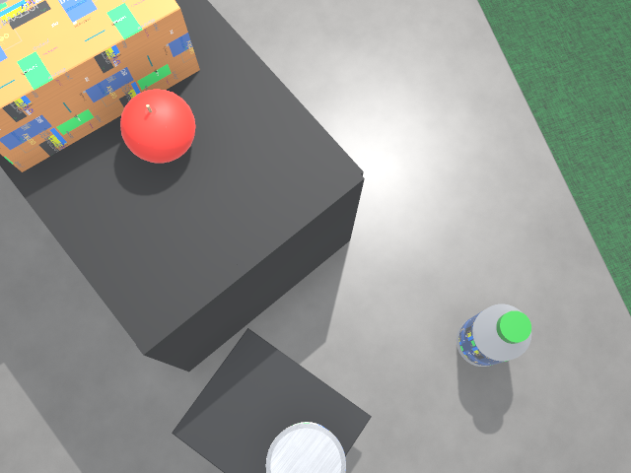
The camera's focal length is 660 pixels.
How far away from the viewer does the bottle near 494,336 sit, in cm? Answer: 64.4
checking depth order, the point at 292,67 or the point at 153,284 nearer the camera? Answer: point at 153,284
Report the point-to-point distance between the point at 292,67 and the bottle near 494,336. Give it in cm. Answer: 42.2
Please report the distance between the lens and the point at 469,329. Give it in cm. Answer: 69.1
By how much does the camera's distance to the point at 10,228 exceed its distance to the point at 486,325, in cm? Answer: 13.0
